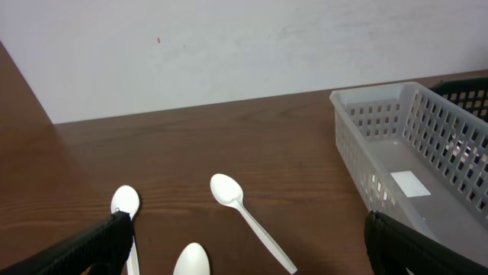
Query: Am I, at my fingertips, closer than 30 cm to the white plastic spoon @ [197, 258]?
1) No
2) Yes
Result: 2
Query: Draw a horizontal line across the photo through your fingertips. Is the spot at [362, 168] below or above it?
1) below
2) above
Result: 2
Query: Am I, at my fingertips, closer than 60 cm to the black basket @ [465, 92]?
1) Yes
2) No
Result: 1
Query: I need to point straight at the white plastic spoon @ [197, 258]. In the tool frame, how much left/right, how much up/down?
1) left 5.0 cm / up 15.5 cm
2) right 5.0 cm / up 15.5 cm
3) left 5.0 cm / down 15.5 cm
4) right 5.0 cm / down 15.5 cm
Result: 3
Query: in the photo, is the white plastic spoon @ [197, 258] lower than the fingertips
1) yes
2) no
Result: 1
